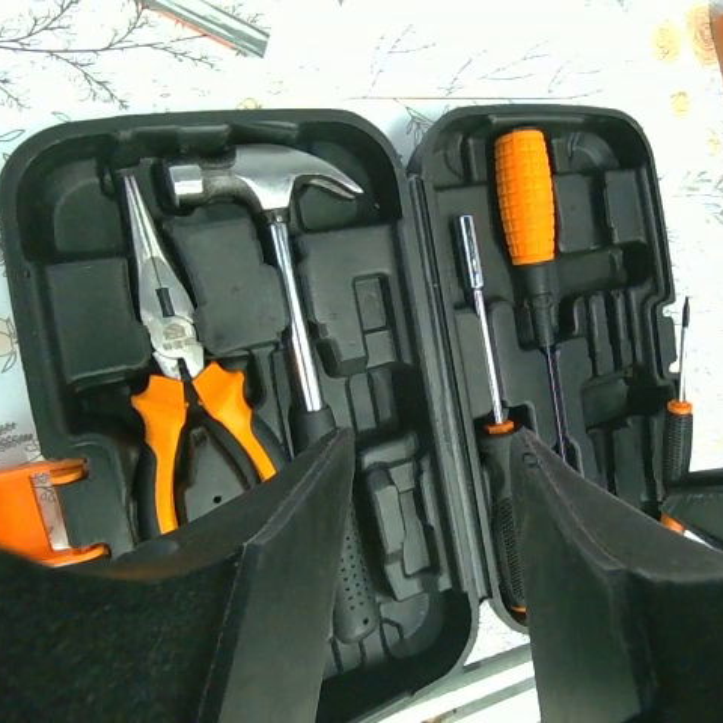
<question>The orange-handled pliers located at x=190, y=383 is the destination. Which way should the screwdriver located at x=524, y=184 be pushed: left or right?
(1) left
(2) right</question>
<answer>1</answer>
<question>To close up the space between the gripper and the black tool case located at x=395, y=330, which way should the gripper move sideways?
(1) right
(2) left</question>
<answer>2</answer>
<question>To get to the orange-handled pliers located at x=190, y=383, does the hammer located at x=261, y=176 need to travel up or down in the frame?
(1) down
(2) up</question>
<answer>1</answer>
